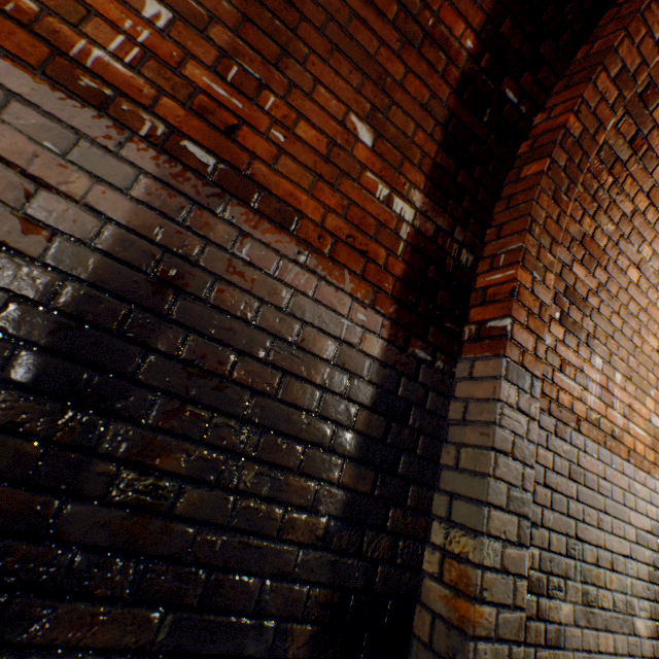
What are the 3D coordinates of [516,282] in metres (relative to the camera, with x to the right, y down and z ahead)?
(0.81, -0.20, 1.43)

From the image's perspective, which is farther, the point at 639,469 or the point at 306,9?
the point at 639,469

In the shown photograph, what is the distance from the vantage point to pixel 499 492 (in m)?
1.16

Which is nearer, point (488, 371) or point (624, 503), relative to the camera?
point (488, 371)

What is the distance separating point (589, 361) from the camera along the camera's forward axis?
2.09 meters

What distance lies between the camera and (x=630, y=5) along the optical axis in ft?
5.18

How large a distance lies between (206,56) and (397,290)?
1.07 meters

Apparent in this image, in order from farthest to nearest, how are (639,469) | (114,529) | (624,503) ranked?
1. (639,469)
2. (624,503)
3. (114,529)

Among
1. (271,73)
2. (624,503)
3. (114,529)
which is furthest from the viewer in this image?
(624,503)

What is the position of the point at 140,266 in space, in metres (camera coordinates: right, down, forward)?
(-0.52, -0.18, 0.91)

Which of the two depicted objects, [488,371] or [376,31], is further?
[376,31]

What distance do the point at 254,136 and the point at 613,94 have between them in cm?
182

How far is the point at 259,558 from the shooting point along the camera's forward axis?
93cm

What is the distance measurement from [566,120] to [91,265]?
2.10m

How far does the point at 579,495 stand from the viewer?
180 cm

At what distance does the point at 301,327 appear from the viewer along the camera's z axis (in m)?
1.13

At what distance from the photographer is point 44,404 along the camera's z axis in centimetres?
76

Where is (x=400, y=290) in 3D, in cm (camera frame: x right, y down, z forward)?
(30, -16, 139)

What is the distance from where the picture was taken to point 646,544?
208 cm

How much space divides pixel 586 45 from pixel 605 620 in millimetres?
2989

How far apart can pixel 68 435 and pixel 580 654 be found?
2.34 m

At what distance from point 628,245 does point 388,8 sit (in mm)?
2137

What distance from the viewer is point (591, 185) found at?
2.04 metres
